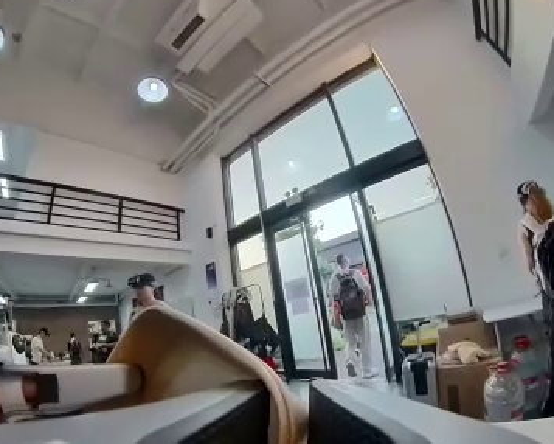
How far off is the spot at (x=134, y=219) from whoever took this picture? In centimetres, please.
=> Approximately 418.1 centimetres
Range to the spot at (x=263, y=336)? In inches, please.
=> Approximately 112.2 inches
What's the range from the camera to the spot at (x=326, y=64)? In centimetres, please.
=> Approximately 336.9 centimetres
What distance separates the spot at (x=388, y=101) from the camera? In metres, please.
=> Approximately 2.924 metres
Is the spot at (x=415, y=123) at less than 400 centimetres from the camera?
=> Yes
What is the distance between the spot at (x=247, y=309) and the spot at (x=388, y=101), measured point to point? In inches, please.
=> Approximately 136.7 inches
